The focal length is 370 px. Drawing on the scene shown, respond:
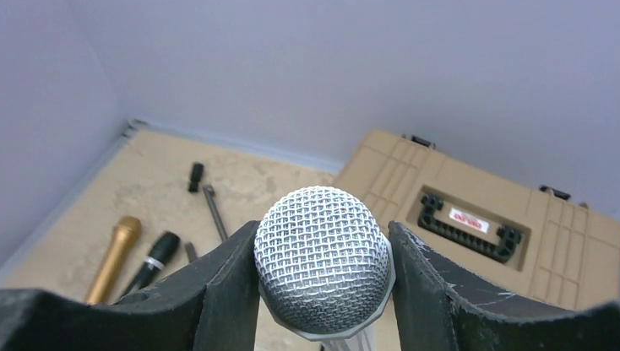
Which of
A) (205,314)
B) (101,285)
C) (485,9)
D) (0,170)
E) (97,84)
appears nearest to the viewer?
(205,314)

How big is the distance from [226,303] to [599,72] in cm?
68.1

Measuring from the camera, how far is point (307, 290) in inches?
4.29

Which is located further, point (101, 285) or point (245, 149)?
point (245, 149)

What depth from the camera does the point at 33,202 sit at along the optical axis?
808mm

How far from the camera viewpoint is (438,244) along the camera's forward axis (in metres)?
0.500

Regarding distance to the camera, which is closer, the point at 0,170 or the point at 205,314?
the point at 205,314

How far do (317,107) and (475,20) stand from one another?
1.121ft

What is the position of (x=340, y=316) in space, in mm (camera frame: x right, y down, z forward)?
(9, 43, 110)

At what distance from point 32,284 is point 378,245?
82.3 cm

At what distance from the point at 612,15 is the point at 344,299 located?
61.5 centimetres

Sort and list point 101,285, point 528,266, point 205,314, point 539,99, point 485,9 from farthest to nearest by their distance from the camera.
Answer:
point 101,285
point 539,99
point 485,9
point 528,266
point 205,314

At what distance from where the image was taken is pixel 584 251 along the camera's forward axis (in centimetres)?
48.4

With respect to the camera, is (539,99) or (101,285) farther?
(101,285)

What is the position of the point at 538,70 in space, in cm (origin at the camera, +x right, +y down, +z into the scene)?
(36.9, -17.0, 57.3)

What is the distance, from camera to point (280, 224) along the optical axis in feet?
0.395

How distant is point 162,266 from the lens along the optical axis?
2.302 feet

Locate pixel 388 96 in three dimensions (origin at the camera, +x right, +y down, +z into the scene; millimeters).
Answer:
(151, -152, 704)

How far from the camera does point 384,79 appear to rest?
0.679m

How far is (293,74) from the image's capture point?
29.03 inches

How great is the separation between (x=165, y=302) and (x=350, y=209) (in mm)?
68

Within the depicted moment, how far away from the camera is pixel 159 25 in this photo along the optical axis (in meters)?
0.757

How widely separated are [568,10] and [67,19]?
0.920m
